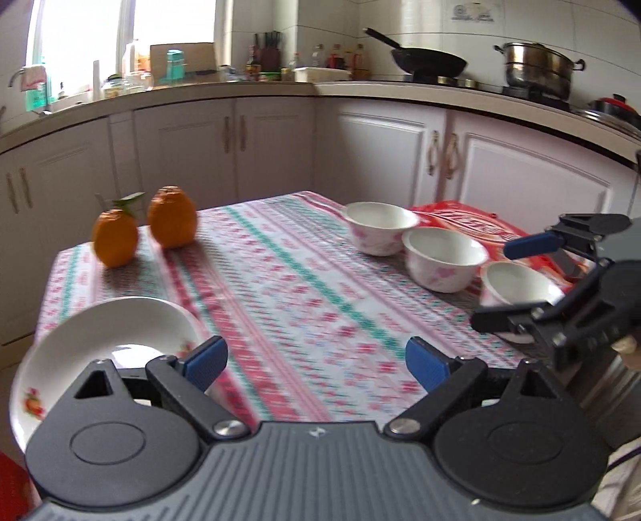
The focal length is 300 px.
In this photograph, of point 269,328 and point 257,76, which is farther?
point 257,76

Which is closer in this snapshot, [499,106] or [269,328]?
[269,328]

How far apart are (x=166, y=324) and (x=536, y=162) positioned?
0.849m

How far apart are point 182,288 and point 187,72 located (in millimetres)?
1293

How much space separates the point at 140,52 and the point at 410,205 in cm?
140.9

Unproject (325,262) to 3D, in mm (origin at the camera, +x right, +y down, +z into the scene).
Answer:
(10, -10, 405)

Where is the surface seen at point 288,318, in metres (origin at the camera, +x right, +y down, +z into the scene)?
(-0.030, 0.051, 0.303)

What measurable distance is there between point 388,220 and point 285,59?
1336mm

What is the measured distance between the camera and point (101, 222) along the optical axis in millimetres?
332

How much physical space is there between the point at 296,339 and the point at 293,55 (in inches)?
57.76

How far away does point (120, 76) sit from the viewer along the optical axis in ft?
2.973

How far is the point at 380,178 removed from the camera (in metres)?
1.033

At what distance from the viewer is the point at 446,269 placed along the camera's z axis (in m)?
0.312

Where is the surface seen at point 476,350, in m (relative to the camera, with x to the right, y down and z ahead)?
(0.161, 0.082, 0.265)

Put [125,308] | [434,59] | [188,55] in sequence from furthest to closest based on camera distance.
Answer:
[188,55]
[434,59]
[125,308]

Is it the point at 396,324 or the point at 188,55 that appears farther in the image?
the point at 188,55

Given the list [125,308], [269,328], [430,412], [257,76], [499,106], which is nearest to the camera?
[430,412]

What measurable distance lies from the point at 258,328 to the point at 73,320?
187 mm

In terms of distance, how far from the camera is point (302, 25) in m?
1.134

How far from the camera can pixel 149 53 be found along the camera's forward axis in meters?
0.950

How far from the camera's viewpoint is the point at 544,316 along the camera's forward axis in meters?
0.118

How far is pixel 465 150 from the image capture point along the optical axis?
74.7 centimetres

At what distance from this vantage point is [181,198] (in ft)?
1.284
